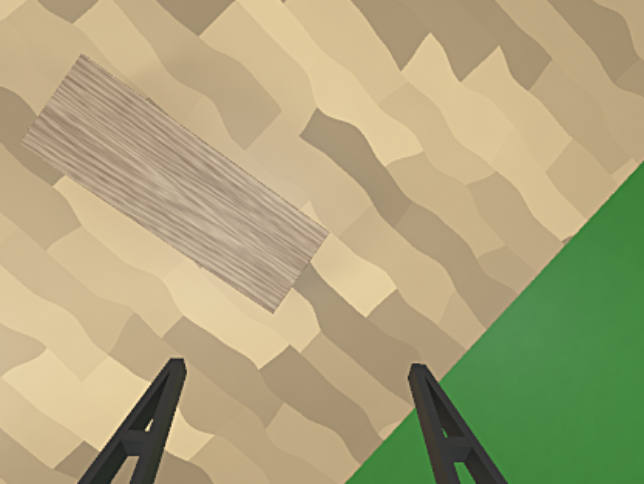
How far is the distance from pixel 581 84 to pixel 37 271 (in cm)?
41.4

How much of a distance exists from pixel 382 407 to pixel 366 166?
0.593 ft

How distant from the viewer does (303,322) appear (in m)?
0.270

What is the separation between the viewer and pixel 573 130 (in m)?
0.302

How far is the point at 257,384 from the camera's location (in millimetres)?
265

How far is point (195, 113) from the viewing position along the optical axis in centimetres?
25.6

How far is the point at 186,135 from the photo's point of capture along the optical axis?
0.212 meters

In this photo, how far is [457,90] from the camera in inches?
11.26

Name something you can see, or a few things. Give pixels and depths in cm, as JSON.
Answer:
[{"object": "block", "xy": [173, 184], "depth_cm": 21.1}]

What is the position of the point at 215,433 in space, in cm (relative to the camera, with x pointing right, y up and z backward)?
(-7.9, -14.1, -26.0)

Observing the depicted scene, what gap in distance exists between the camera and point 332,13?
27.0cm

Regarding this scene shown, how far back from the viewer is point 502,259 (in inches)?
11.58

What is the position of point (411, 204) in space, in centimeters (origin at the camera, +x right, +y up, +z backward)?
(6.5, 2.6, -28.2)
